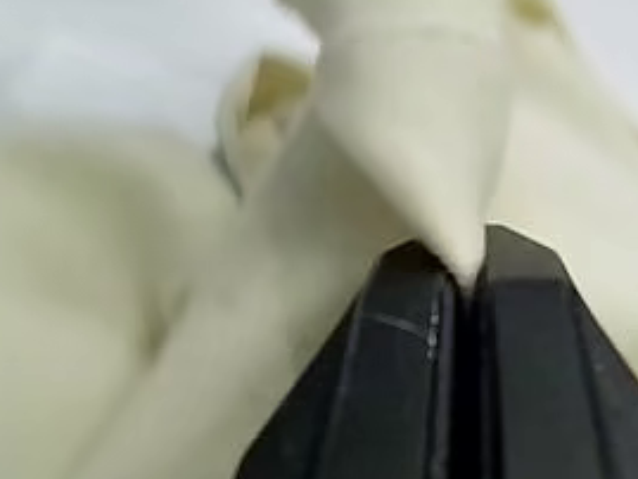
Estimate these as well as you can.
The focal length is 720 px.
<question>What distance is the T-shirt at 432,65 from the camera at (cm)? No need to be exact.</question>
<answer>9 centimeters</answer>
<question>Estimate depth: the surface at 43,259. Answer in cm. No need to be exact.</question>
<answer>14 centimeters</answer>
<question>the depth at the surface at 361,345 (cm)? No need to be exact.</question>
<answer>7 centimeters</answer>
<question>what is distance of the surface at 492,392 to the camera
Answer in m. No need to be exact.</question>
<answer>0.06 meters</answer>
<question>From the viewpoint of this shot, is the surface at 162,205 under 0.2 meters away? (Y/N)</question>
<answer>Y</answer>
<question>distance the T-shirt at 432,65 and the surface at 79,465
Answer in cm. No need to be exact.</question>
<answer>8 centimeters</answer>
